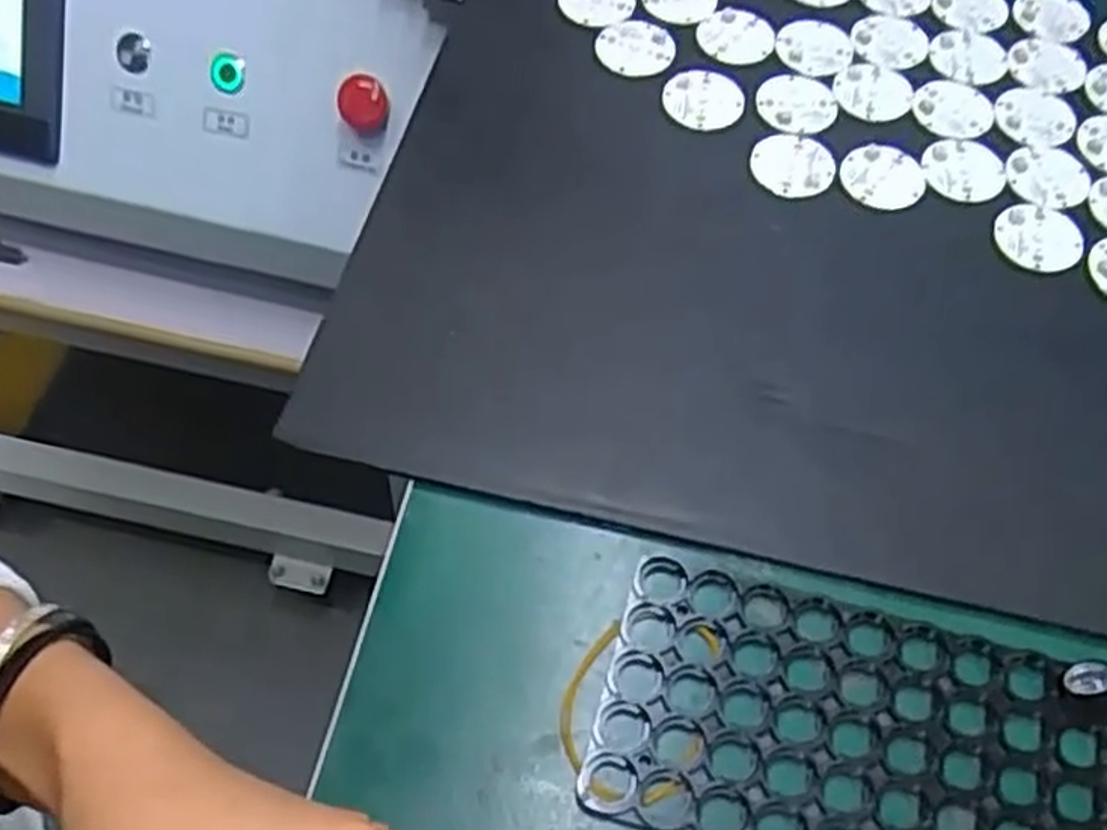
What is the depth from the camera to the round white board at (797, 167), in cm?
47.0
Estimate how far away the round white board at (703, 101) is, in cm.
48.7
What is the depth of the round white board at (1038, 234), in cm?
45.2
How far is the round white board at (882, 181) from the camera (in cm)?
46.6
